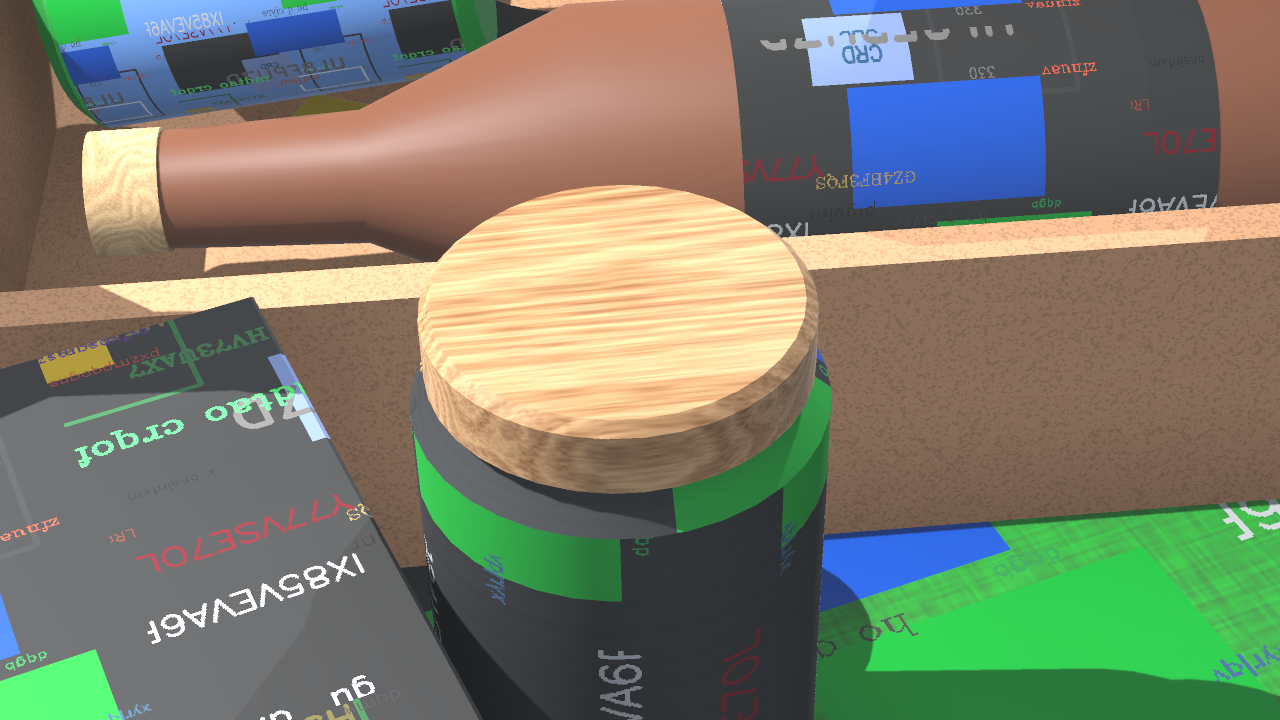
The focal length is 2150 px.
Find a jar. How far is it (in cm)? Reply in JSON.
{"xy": [624, 460], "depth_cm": 31.8}
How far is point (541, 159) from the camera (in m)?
0.484
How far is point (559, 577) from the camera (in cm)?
33.2
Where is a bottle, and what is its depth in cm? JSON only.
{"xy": [744, 125], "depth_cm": 48.3}
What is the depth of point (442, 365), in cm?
32.8
